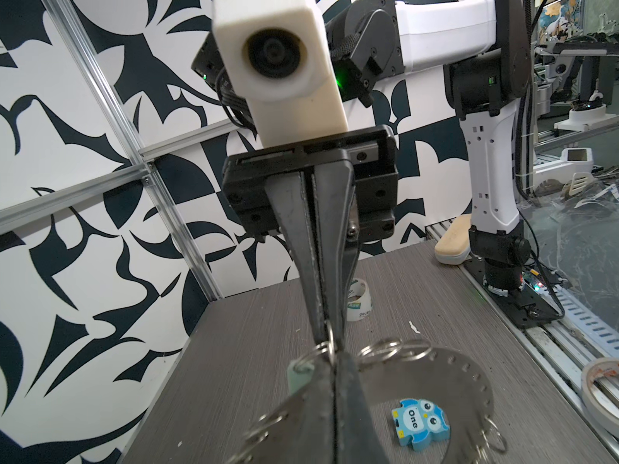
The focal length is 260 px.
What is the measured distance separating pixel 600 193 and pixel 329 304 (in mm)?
895

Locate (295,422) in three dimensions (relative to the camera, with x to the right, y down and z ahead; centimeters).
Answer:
(-0.4, 6.5, 9.8)

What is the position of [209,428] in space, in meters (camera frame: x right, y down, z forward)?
(-0.171, 0.320, 0.485)

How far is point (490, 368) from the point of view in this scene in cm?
38.9

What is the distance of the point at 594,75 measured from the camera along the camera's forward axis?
36.03 inches

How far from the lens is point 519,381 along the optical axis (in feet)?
1.18

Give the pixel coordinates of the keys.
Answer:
(302,377)

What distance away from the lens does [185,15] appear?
61.4 centimetres

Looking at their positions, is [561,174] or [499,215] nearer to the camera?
[499,215]

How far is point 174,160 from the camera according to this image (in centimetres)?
74.6

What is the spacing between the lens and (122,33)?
638 millimetres

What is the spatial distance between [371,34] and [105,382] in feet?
2.28

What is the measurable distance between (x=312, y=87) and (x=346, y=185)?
0.143 feet

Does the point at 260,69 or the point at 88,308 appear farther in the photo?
the point at 88,308

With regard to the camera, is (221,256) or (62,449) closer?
(62,449)

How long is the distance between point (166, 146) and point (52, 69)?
23.2 centimetres

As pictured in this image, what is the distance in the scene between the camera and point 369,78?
215 mm

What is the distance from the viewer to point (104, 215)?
0.62 metres
